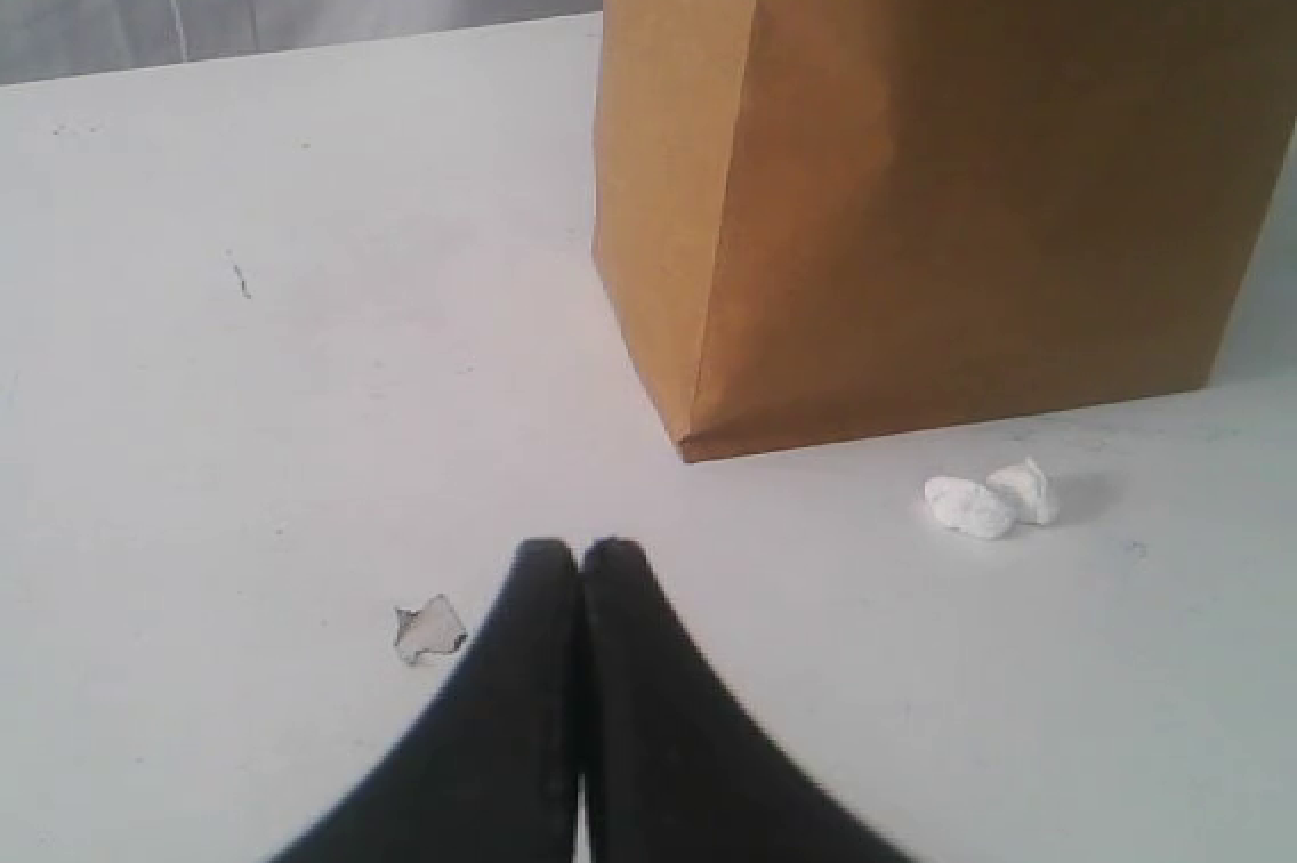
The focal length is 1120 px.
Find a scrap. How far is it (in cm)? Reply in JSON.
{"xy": [425, 624], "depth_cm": 33.3}
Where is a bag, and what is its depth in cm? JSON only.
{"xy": [932, 144], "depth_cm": 32.7}
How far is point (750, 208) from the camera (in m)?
0.336
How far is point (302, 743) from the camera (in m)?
0.299
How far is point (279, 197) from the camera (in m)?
0.548
